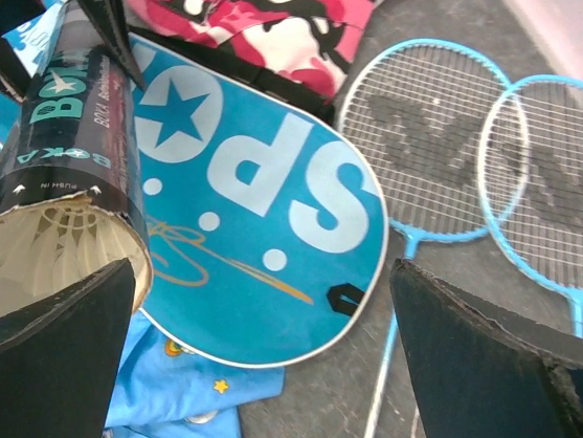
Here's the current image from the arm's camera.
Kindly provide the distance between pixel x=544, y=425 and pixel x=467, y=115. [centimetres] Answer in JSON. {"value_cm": 46.8}
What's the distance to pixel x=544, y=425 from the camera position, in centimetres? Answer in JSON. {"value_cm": 7.0}
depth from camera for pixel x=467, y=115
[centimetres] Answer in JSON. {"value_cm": 49.2}
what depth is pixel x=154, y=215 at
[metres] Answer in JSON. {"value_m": 0.417}
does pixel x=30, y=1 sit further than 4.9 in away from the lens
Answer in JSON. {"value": true}
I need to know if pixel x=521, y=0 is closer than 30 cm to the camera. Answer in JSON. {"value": false}
